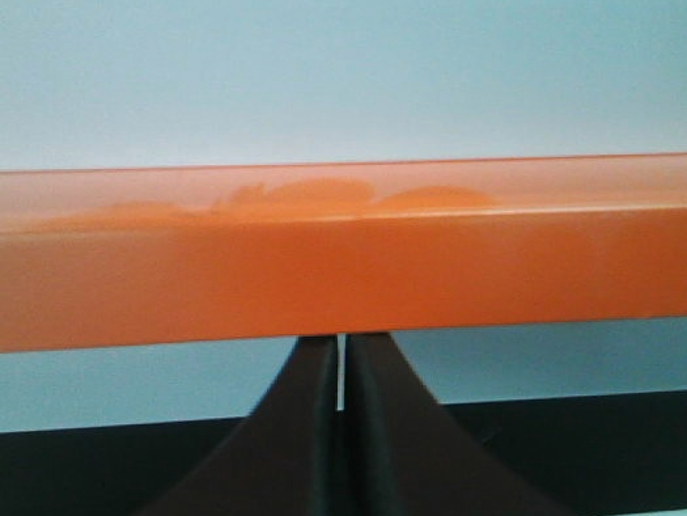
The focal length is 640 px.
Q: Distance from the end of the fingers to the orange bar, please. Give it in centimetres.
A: 5.2 cm.
